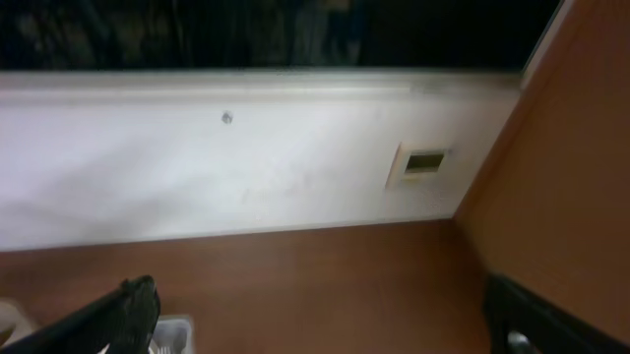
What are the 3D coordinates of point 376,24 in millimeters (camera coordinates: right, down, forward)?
(113, -266, 557)

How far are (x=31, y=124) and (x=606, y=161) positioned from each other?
92.1 centimetres

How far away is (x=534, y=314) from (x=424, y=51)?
0.619 m

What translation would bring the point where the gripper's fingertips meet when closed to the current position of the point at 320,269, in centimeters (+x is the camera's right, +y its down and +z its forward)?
(1.9, 18.1, 63.8)

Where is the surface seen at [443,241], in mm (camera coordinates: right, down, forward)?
(341, 170, 826)

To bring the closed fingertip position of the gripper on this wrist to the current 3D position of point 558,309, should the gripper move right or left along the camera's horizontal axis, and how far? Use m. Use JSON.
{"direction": "right", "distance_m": 0.055}

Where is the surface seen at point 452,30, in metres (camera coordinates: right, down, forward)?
(0.259, -0.268, 0.587)

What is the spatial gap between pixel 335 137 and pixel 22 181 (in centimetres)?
59.0

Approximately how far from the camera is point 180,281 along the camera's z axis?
68.2cm

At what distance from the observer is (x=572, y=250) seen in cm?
55.5

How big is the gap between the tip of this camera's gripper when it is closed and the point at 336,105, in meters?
0.512

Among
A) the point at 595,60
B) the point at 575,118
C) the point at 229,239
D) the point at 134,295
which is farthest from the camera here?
the point at 229,239

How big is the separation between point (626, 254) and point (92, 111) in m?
0.857

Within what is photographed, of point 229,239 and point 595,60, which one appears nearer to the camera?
point 595,60

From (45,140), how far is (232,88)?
33.2cm

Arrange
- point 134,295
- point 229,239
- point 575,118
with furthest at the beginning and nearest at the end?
1. point 229,239
2. point 575,118
3. point 134,295

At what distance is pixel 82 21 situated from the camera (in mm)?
480

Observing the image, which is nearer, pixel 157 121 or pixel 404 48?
pixel 157 121

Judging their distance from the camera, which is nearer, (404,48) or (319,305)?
(404,48)

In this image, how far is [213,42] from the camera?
532 mm

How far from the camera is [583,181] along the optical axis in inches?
21.01

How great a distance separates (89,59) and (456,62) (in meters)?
0.662

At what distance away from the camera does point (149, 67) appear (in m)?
0.540

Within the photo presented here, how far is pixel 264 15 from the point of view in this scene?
20.41 inches

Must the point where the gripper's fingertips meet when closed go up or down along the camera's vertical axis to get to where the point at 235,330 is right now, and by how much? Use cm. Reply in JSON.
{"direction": "down", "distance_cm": 26.7}

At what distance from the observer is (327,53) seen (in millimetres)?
578

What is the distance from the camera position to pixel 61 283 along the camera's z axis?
0.654 meters
